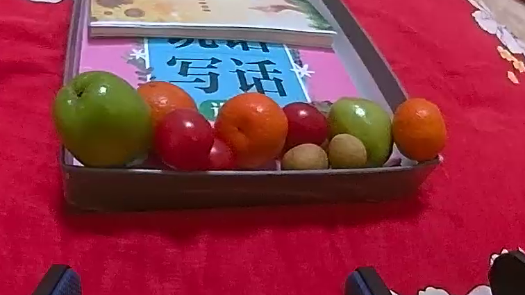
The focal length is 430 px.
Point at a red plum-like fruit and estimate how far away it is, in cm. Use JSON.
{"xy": [184, 139], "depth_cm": 19.3}
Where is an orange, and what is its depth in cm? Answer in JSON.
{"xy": [167, 99], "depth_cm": 22.1}
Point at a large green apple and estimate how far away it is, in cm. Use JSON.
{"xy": [101, 119], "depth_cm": 17.8}
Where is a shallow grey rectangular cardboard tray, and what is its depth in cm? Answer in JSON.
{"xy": [240, 187], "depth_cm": 21.6}
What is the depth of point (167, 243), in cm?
21.0
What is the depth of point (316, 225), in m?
0.235
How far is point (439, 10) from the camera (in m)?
0.438
